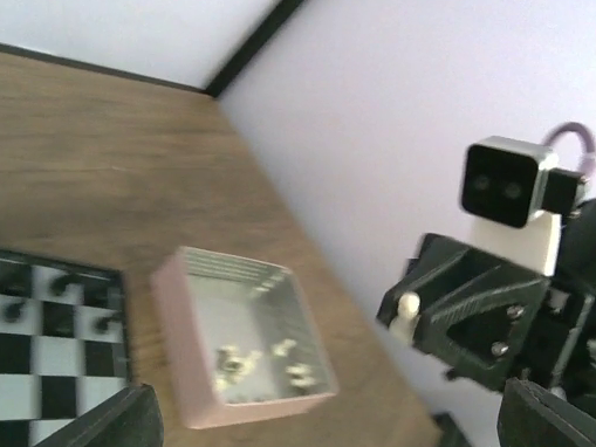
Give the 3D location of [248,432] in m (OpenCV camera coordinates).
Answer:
(-0.049, 0.208, 0.451)

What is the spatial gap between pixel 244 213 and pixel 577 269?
19.23 inches

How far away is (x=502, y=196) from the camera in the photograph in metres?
0.24

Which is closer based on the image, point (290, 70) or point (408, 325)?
point (408, 325)

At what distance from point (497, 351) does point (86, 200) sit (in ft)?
1.41

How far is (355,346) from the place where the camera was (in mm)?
680

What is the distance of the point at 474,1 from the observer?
0.68 meters

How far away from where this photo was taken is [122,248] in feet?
1.60

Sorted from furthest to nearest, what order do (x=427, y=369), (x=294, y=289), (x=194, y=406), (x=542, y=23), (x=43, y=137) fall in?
1. (x=427, y=369)
2. (x=542, y=23)
3. (x=294, y=289)
4. (x=43, y=137)
5. (x=194, y=406)

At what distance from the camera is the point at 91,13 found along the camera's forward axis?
620 millimetres

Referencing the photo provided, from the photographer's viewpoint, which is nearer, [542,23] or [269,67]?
[542,23]

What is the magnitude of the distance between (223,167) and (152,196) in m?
0.18

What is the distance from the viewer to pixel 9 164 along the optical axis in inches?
17.90

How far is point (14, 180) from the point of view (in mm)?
446

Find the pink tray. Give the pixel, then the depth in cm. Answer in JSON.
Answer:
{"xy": [255, 410], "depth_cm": 43.2}

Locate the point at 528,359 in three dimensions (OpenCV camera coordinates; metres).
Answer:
(0.124, 0.073, 0.235)

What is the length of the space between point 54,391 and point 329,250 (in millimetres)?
552

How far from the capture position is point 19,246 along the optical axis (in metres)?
0.41
